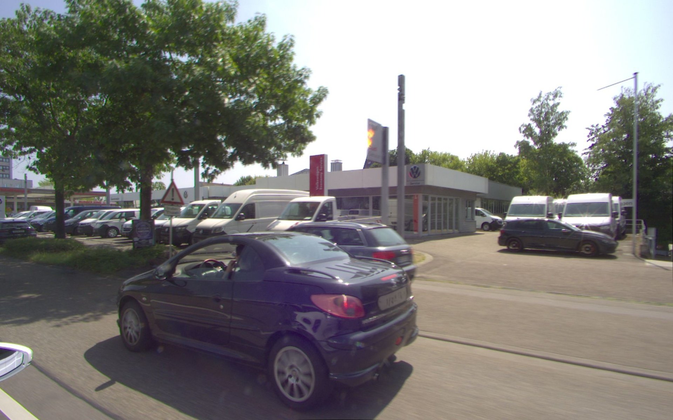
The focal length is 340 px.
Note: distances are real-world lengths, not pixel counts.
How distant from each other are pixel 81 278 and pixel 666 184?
51511 mm

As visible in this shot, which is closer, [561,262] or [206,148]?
[206,148]

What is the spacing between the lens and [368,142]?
34.2 ft

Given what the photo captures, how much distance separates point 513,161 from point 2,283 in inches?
2570

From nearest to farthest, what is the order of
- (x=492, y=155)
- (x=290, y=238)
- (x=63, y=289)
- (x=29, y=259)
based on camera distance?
(x=290, y=238) < (x=63, y=289) < (x=29, y=259) < (x=492, y=155)

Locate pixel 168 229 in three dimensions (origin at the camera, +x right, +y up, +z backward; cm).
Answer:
(-817, -59, -1665)

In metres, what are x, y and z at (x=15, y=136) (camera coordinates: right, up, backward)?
(-17.14, 4.12, -18.36)

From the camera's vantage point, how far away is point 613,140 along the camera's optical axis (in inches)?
1605

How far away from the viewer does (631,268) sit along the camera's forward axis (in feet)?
35.9

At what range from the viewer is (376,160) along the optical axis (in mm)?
10880

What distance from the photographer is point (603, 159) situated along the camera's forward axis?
42339 millimetres

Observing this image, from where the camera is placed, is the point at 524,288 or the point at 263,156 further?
the point at 263,156

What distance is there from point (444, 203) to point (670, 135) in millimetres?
33141

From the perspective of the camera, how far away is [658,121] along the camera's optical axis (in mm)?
38659

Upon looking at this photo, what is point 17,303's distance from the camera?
21.3 feet

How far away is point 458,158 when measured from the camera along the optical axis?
6619 cm

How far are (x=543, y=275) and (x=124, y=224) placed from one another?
849 inches

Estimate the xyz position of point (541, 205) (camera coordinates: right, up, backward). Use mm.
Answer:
(10874, 538, -18328)

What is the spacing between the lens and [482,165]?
61.9m

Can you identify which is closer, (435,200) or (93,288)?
(93,288)

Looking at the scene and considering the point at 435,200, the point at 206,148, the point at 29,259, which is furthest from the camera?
the point at 435,200

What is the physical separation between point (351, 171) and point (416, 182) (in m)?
4.65

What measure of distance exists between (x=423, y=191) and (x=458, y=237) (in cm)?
388
